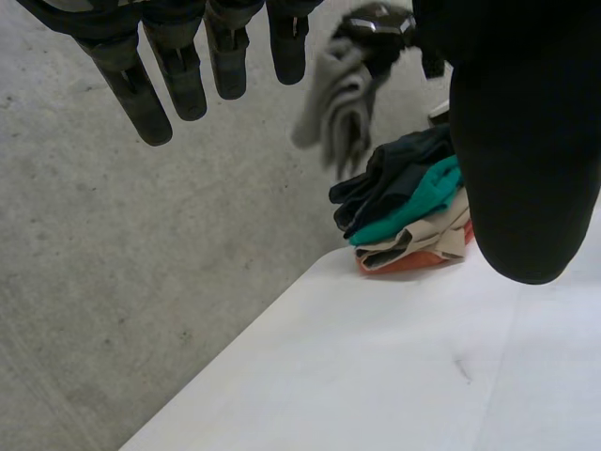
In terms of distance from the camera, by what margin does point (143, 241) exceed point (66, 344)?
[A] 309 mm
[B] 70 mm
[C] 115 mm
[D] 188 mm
C
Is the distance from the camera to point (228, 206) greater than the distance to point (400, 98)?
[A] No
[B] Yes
A
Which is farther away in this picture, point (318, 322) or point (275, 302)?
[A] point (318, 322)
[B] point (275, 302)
B
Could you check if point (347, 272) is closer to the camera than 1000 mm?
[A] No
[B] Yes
B
